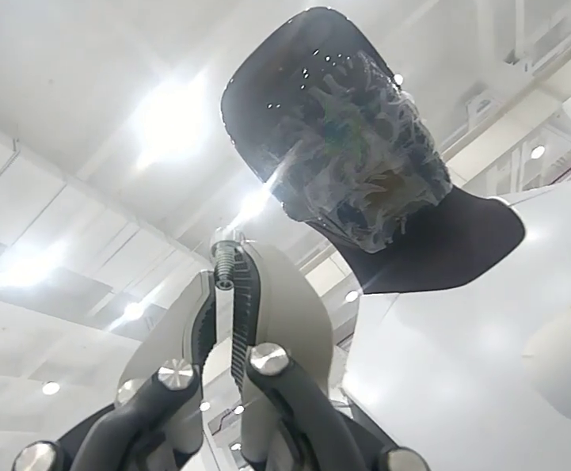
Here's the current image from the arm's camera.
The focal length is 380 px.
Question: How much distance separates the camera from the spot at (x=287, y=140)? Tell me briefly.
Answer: Around 13.9 in.

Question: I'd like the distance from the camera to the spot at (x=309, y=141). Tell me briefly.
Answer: It's about 13.8 in away.

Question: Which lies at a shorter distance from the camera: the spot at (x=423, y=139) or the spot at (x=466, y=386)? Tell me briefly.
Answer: The spot at (x=466, y=386) sits closer.

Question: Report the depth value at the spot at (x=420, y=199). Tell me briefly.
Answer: Depth: 13.9 in.

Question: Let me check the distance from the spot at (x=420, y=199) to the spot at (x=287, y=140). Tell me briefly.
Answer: 4.9 in or so.

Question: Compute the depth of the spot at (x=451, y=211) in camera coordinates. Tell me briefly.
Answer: 14.1 in, roughly.

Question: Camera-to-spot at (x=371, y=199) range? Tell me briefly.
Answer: Maybe 13.9 in.

